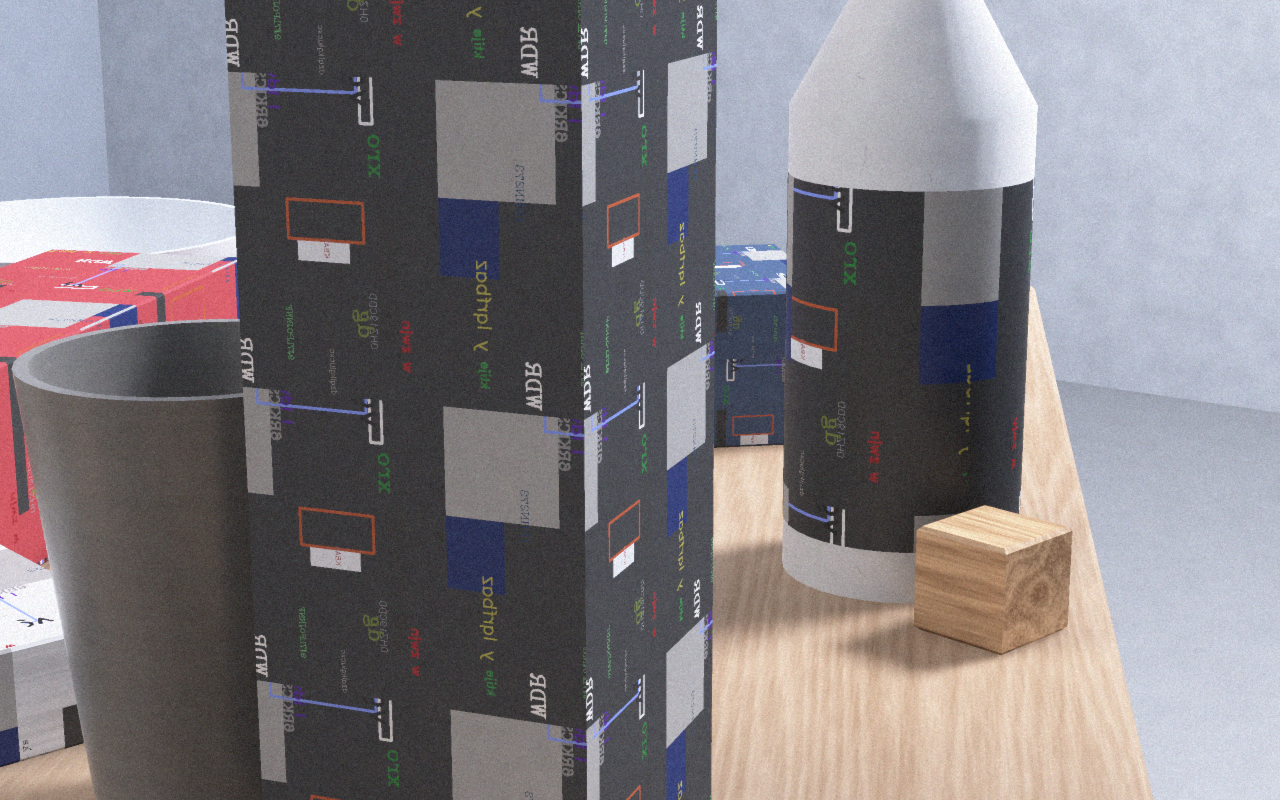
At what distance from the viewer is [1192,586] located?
2.69 m

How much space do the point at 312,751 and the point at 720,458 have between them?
0.36 metres

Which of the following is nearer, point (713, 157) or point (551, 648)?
point (551, 648)

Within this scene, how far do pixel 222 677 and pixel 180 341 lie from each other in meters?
0.09

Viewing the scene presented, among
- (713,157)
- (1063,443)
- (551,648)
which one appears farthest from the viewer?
(1063,443)

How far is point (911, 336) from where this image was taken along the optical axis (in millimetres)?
594

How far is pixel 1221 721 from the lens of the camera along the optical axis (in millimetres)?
2272

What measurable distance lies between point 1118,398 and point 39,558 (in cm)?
312.0

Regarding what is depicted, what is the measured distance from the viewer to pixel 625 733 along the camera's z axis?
0.41 metres

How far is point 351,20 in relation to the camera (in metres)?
0.37

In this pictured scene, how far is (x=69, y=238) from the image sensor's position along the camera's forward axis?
3.204 feet

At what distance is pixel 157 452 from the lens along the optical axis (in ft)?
1.39

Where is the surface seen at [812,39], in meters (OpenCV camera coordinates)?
(0.308, -0.644, 3.876)

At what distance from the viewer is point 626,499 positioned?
39.4cm

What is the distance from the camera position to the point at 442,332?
1.239 ft

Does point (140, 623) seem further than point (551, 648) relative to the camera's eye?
Yes

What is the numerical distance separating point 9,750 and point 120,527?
10.1 cm

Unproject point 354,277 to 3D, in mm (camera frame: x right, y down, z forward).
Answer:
(-50, -22, 382)

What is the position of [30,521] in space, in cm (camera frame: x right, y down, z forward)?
(-17.9, 3.6, 63.7)

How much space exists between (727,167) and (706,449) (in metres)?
3.63

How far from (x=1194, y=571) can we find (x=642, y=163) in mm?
2472

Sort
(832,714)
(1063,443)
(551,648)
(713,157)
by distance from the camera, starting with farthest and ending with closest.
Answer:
(1063,443) > (832,714) > (713,157) > (551,648)

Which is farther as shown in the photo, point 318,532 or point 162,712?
point 162,712
